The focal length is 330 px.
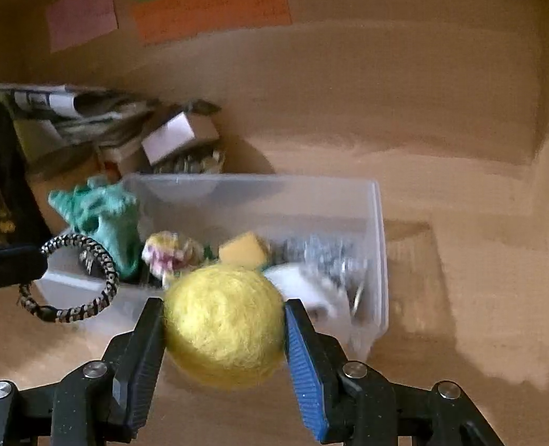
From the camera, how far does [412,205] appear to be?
371 millimetres

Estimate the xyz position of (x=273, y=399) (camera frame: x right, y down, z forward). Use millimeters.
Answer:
(3, 114, 190)

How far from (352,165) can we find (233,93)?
0.175 m

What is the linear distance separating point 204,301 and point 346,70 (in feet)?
1.078

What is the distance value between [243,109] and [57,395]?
389 millimetres

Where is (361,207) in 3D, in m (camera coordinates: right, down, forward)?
(0.079, -0.014, 0.286)

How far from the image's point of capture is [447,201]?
14.59 inches

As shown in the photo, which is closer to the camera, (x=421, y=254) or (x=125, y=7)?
(x=421, y=254)

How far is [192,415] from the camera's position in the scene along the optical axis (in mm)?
181

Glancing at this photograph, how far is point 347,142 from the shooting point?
15.30 inches

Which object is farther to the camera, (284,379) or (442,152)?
(442,152)

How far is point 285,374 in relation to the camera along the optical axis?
206mm

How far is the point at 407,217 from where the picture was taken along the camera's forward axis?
0.350 m

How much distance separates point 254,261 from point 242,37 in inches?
10.89

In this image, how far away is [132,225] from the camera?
25.2 centimetres

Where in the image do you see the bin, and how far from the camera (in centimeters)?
(376, 249), 20.0 centimeters

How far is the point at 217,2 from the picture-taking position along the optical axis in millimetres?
320

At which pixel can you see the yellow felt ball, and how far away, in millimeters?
(226, 326), 101 millimeters

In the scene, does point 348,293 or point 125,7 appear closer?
point 348,293
